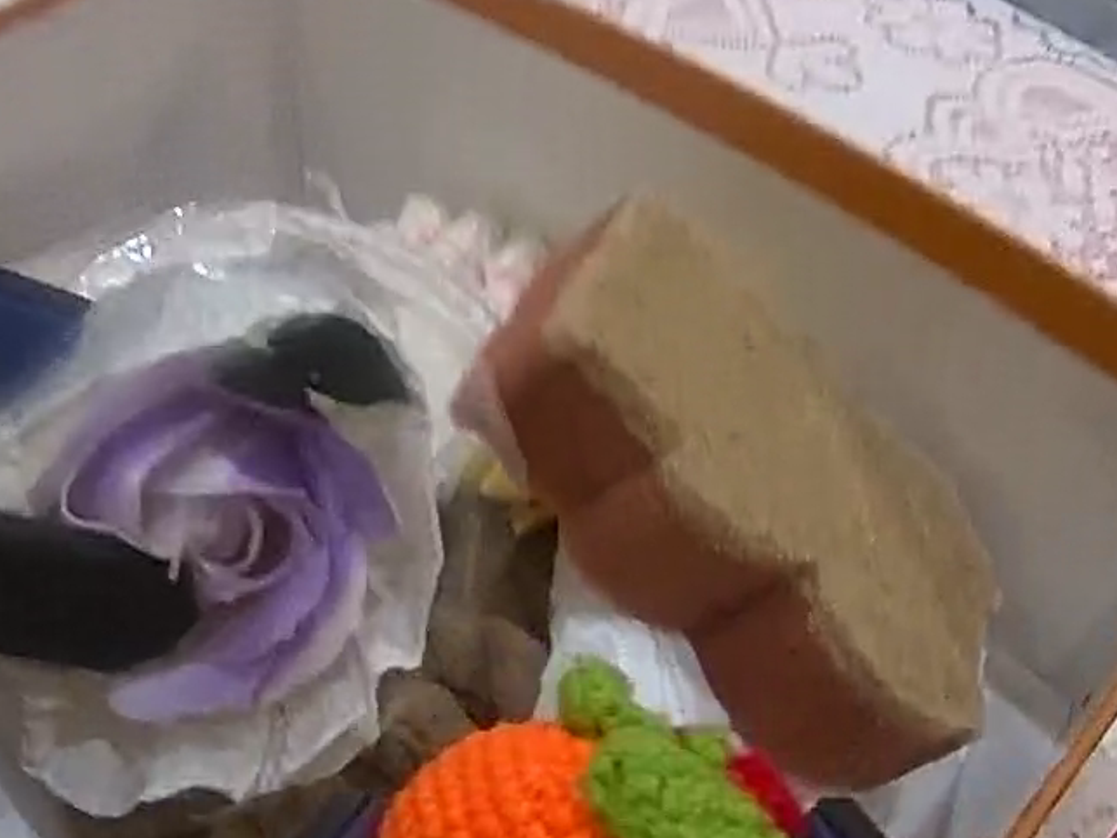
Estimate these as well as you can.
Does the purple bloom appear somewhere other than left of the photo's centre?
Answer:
no
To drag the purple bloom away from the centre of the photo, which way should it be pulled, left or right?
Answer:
left
